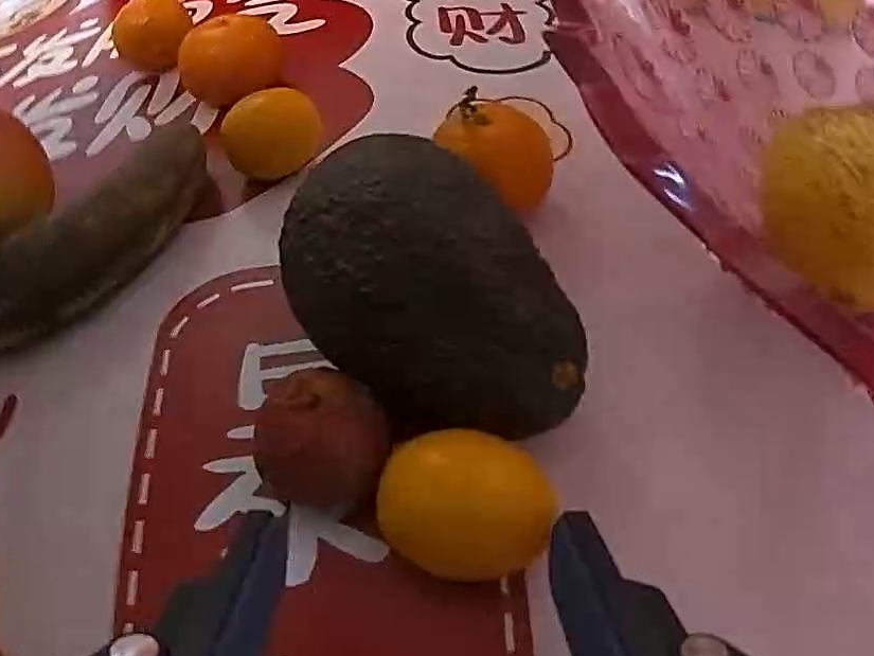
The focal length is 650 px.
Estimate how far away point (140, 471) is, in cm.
15.9
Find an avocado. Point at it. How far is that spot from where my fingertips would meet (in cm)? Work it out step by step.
Where the fingertips would meet: pixel (421, 535), depth ≈ 12.9 cm
Avocado: pixel (416, 280), depth ≈ 13.1 cm
Forward = object depth − fingertip depth = 13.1 − 12.9 = 0.2 cm
Right of the fingertips ≈ -0.1 cm
Down from the fingertips ≈ -5.2 cm
Distance = √(forward² + right² + down²) = √(0.2² + (-0.1)² + (-5.2)²) = 5.2 cm
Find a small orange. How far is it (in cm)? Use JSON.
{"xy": [234, 54], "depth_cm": 23.7}
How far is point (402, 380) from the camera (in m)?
0.137
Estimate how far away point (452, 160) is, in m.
0.144
